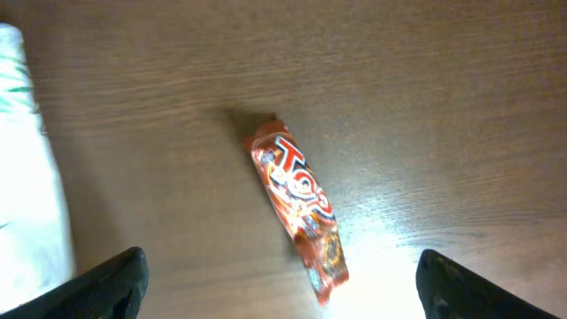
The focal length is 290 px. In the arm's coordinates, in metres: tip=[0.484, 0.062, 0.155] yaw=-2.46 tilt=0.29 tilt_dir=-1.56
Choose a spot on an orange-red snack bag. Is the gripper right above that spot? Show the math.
Orange-red snack bag: pixel (299, 202)
Going straight down, the gripper lands at: (247, 161)
Offset right in the image ~ 0.040 m
Offset up in the image ~ -0.030 m
Image right, in the arm's axes = (cos(yaw), sin(yaw)) = (cos(-2.46), sin(-2.46)) = (-0.777, -0.630)
Image up, in the arm's axes = (-sin(yaw), cos(yaw)) = (0.630, -0.777)
Move = offset right * image right + offset up * image up = 0.040 * (-0.777, -0.630) + (-0.030) * (0.630, -0.777) = (-0.050, -0.002) m
New position = tip + move = (0.484, 0.062) + (-0.050, -0.002) = (0.434, 0.060) m
Length of the move = sqrt((-0.050)**2 + (-0.002)**2) = 0.050 m
Lined up (within 0.02 m)? 0.050 >= 0.02, so no
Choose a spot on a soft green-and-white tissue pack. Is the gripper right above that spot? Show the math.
Soft green-and-white tissue pack: pixel (36, 251)
Going straight down, the gripper lands at: (247, 161)
Offset right in the image ~ -0.152 m
Offset up in the image ~ -0.053 m
Image right, in the arm's axes = (cos(yaw), sin(yaw)) = (cos(-2.46), sin(-2.46)) = (-0.777, -0.630)
Image up, in the arm's axes = (-sin(yaw), cos(yaw)) = (0.630, -0.777)
Move = offset right * image right + offset up * image up = -0.152 * (-0.777, -0.630) + (-0.053) * (0.630, -0.777) = (0.085, 0.137) m
New position = tip + move = (0.484, 0.062) + (0.085, 0.137) = (0.569, 0.199) m
Length of the move = sqrt(0.085**2 + 0.137**2) = 0.161 m
Lined up (within 0.02 m)? 0.161 >= 0.02, so no
